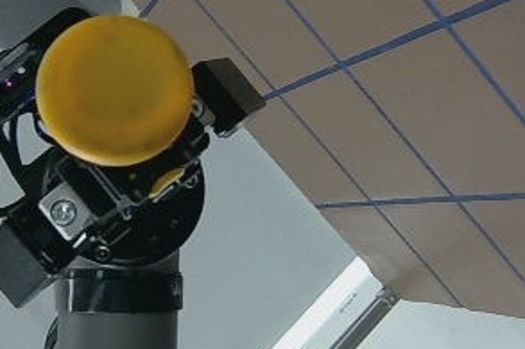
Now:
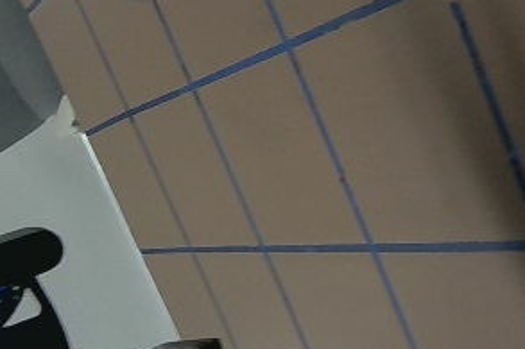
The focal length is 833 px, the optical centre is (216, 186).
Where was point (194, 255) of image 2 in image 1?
[281, 97]
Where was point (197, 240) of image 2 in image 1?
[280, 81]
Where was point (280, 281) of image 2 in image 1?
[368, 93]
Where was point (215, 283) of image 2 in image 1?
[310, 118]
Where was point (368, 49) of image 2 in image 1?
out of view
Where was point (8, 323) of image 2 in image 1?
moved
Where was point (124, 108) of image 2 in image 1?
out of view
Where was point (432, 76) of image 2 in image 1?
out of view
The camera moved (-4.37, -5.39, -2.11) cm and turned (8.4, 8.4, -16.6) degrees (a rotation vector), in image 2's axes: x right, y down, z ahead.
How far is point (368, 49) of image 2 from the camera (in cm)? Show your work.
Same point in image 1: out of view, so can't triangulate
Depth ~ 77.2 cm
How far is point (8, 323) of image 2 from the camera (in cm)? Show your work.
Same point in image 1: it moved, so can't triangulate
Depth ~ 37.8 cm
